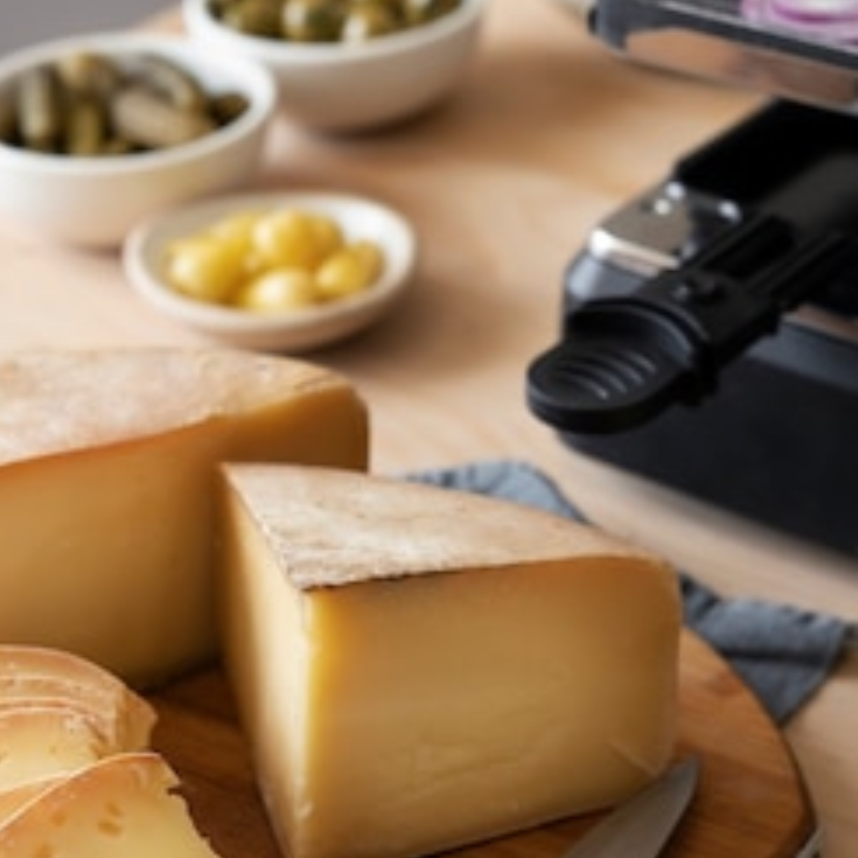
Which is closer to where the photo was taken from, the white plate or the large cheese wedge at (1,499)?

the large cheese wedge

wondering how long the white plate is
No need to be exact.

0.1 m

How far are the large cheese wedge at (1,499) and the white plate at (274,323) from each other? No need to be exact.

0.2 m

